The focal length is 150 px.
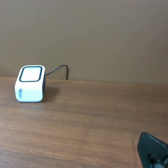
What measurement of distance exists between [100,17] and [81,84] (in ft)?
0.83

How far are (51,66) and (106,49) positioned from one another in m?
0.23

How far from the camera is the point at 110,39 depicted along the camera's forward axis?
567 mm

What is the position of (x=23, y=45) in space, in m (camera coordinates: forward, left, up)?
(0.604, 0.254, 0.163)

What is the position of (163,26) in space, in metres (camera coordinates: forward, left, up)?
(0.535, -0.263, 0.190)

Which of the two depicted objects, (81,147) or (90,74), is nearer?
(81,147)

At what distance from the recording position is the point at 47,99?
49.9 cm

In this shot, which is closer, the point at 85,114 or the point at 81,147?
the point at 81,147

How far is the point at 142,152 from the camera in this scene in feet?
0.31

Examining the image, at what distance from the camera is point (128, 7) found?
1.694ft

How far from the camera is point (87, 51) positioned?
23.34 inches

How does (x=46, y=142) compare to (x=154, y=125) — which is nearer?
(x=46, y=142)

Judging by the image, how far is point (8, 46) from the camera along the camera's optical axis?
0.61 meters

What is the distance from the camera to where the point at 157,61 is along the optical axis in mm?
587

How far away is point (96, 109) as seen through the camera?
460mm

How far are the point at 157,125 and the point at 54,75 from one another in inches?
16.64

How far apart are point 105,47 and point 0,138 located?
456mm
